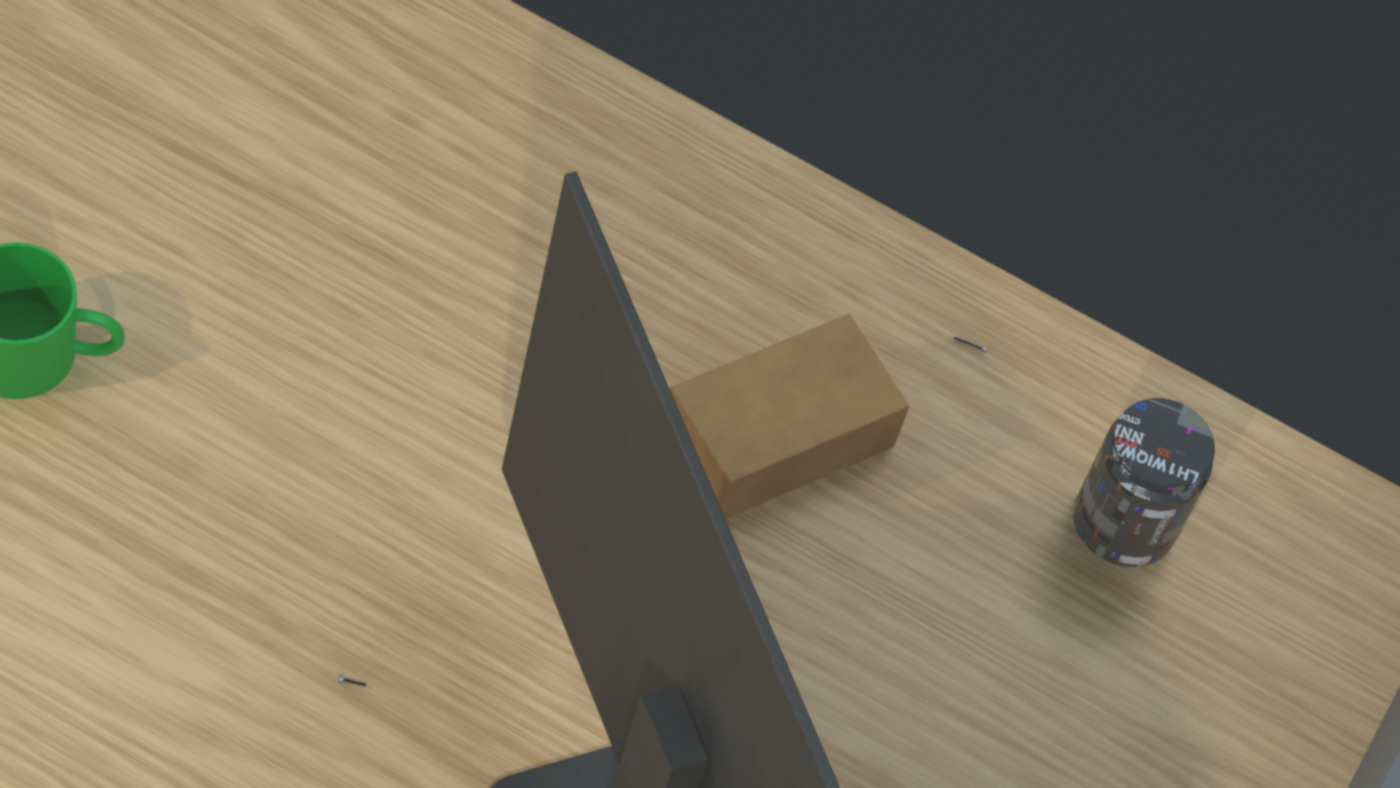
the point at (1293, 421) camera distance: 3.89 m
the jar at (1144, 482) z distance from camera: 2.71 m
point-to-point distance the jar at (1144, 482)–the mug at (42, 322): 0.82 m
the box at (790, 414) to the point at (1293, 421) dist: 1.25 m
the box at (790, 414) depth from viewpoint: 2.77 m
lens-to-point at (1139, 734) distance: 2.74 m
